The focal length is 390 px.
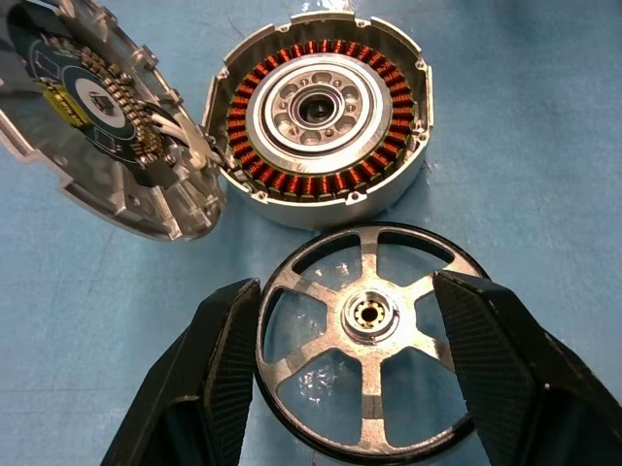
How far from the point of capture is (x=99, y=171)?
0.289 feet

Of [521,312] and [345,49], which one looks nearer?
[521,312]

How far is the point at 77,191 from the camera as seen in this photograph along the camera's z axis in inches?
3.04

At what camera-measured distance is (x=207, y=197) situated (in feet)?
0.41

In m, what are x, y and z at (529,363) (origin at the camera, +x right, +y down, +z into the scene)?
(0.037, 0.022, 0.065)

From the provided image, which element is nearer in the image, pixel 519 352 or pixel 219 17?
pixel 519 352

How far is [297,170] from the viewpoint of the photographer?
0.14 meters

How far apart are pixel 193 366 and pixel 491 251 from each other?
5.06 inches

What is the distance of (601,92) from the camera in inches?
6.74

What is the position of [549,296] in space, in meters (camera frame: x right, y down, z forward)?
(0.093, 0.024, 0.146)

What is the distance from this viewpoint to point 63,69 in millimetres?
104

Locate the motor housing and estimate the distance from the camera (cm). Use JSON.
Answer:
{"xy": [321, 111], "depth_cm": 15.6}

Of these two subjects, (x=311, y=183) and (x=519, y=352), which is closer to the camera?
(x=519, y=352)

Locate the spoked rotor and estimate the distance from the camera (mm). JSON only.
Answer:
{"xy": [367, 383], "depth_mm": 119}

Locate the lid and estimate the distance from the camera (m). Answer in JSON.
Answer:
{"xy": [93, 116], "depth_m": 0.104}

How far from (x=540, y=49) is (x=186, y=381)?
0.21m

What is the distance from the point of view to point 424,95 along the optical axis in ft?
0.47

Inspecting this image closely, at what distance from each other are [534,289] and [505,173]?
51 millimetres

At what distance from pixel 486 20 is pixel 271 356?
19.3 centimetres

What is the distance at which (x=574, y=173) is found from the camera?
161mm
